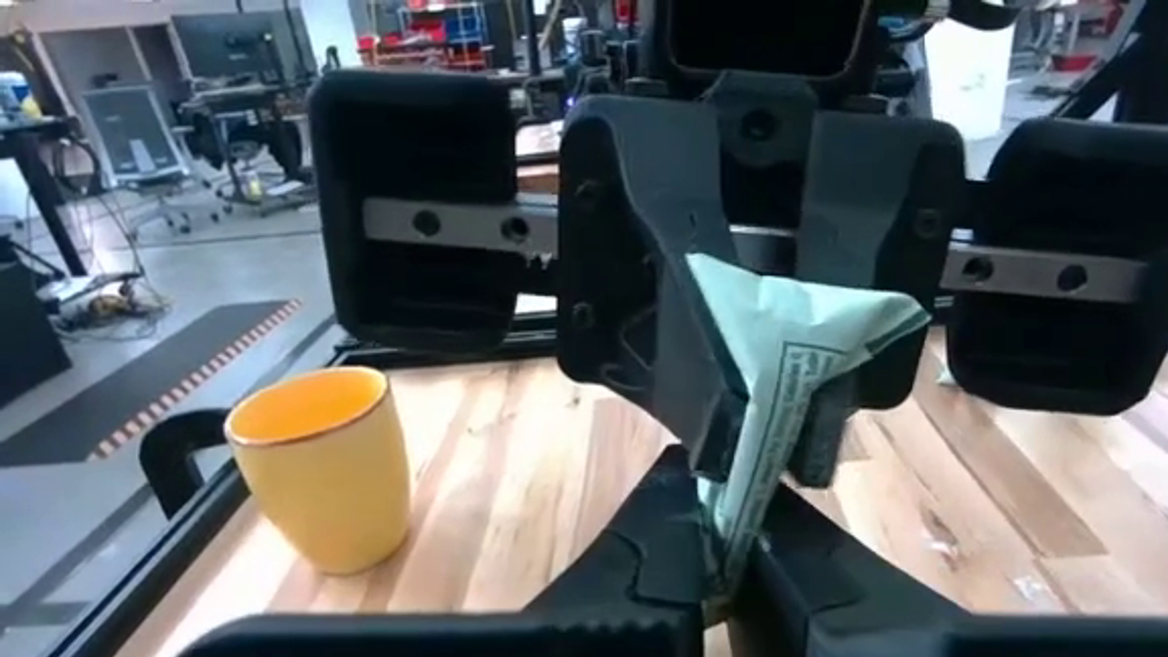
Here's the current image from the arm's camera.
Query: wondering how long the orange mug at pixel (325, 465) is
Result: My estimate is 12.3 cm.
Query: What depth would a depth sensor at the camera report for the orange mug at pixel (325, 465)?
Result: The camera is 34.6 cm from the orange mug at pixel (325, 465).
